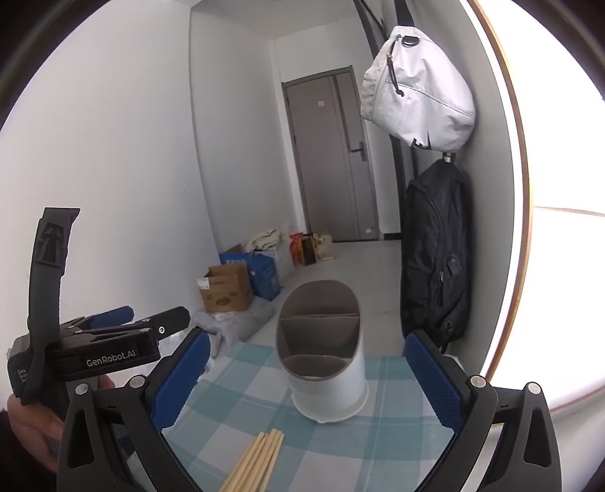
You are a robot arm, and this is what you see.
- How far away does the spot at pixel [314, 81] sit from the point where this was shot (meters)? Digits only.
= 2.036
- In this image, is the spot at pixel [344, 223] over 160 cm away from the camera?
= yes
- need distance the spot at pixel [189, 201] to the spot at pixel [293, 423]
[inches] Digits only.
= 50.4
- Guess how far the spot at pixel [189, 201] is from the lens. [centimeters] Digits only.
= 119.2
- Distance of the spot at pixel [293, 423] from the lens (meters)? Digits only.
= 0.276
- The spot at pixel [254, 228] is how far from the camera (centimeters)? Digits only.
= 188.8
